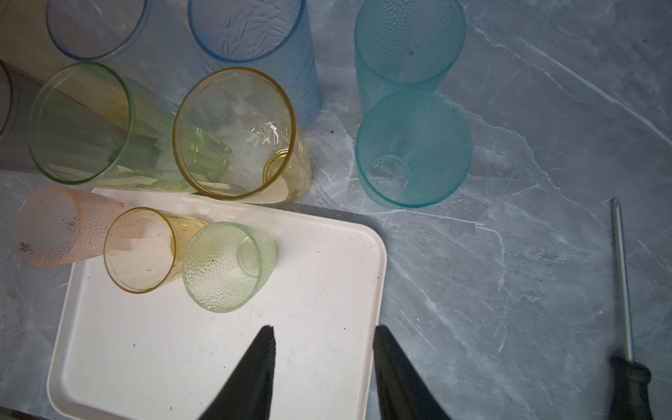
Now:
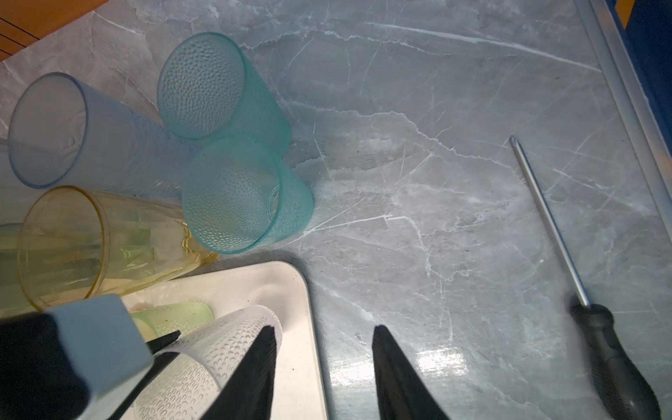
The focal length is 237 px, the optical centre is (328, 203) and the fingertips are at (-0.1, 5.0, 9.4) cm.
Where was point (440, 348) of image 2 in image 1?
[488, 354]
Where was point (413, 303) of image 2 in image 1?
[476, 308]
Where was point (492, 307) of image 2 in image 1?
[545, 335]
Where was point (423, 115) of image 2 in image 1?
[543, 147]
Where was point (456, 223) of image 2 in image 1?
[539, 254]
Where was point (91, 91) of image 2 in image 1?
out of view
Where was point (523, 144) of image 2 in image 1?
[622, 208]
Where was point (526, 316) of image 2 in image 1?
[571, 353]
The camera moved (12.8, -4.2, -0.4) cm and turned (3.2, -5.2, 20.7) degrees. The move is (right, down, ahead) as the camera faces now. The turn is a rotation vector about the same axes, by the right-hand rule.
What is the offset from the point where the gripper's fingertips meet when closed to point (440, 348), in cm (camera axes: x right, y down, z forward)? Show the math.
Match in image 1: (488, 354)
Lens distortion: small
Corrected for the turn = (488, 354) rotated by (-3.2, 5.2, -20.7) degrees = (579, 307)
Disparity in x = 579 - 440 = 139 px
Pixels from centre = 579 - 328 = 251 px
Depth = (focal length * move right - pixels from centre * move ahead) / disparity = (237 * 12.8 - 251 * (-0.4)) / 139 = (3033.6 - (-100.4)) / 139 = 3134 / 139 = 22.5 cm
Right of the camera ~ 10.7 cm
Down from the camera ~ 13.0 cm
From the fingertips = (right, down, depth) - fingertips = (10.7, 13.0, 22.5) - (-0.1, 5.0, 9.4) = (10.8, 8.0, 13.1) cm
Is that point where the fingertips would close? no
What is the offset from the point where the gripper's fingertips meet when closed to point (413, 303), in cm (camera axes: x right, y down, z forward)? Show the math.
Match in image 1: (476, 308)
Lens distortion: small
Corrected for the turn = (476, 308) rotated by (-3.2, 5.2, -20.7) degrees = (545, 263)
Disparity in x = 545 - 413 = 132 px
Pixels from centre = 545 - 328 = 217 px
Depth = (focal length * move right - pixels from centre * move ahead) / disparity = (237 * 12.8 - 217 * (-0.4)) / 132 = (3033.6 - (-86.8)) / 132 = 3120.4 / 132 = 23.6 cm
Right of the camera ~ 8.5 cm
Down from the camera ~ 9.4 cm
From the fingertips = (right, down, depth) - fingertips = (8.5, 9.4, 23.6) - (-0.1, 5.0, 9.4) = (8.6, 4.4, 14.2) cm
Is that point where the fingertips would close? no
